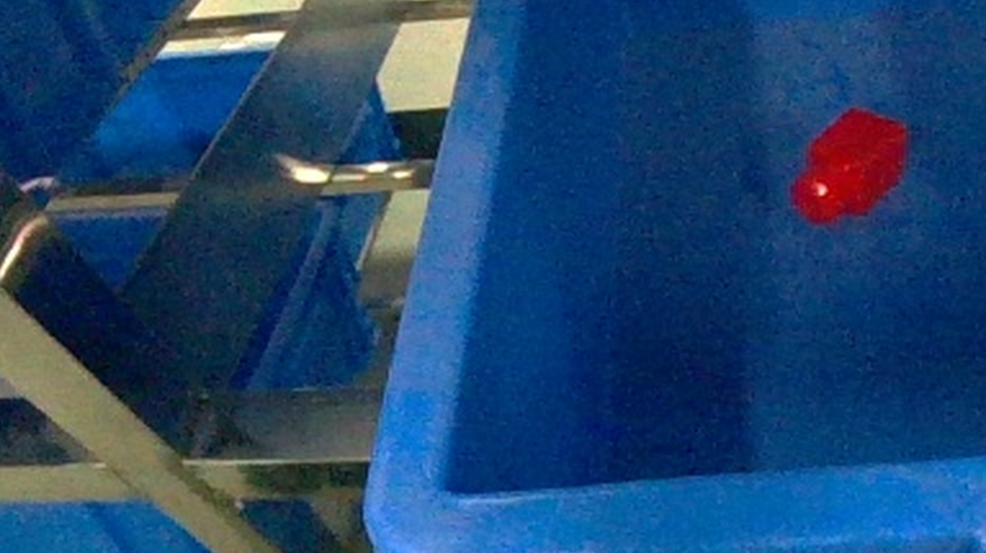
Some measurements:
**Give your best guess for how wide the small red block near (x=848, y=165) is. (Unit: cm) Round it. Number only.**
4

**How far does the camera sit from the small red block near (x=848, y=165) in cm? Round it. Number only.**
49

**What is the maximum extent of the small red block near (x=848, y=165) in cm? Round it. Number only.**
7

